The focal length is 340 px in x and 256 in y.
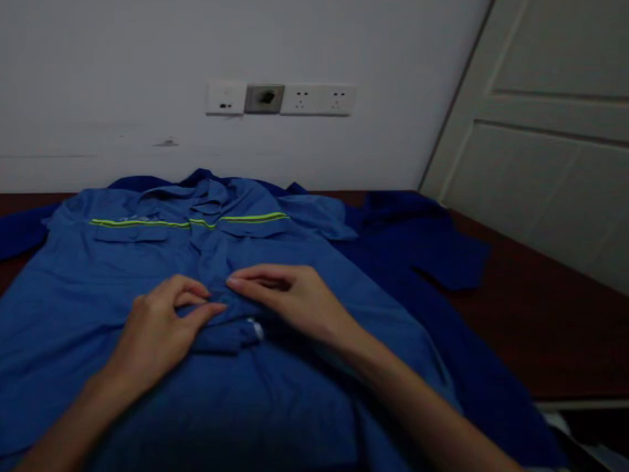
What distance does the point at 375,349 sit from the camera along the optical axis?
336mm

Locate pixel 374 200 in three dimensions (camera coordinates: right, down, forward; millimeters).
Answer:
(115, -99, 792)

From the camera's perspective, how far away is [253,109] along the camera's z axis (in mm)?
719

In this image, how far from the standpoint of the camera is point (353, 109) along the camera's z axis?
0.822 metres

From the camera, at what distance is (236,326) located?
0.367 meters

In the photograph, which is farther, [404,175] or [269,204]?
[404,175]

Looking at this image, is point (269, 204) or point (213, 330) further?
point (269, 204)

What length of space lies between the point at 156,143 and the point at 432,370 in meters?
0.663

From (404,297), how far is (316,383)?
206 mm

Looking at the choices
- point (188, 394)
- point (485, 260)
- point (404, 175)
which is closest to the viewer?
point (188, 394)

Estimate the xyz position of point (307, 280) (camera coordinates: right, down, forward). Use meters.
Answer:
(-0.009, 0.051, 0.352)

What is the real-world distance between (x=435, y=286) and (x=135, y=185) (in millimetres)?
589

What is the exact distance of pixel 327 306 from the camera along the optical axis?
342 millimetres

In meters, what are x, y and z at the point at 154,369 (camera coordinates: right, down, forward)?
(-0.122, 0.137, 0.274)

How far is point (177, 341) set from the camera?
0.294 meters

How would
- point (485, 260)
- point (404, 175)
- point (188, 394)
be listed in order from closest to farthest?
point (188, 394) → point (485, 260) → point (404, 175)

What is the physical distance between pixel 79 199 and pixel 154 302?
46.3 cm

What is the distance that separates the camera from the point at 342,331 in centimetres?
33.0

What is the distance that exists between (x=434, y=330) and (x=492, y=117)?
1.962 ft

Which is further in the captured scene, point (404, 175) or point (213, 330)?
point (404, 175)

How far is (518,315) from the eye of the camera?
608 mm

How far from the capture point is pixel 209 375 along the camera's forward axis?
370mm

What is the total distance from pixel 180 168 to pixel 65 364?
0.572 m
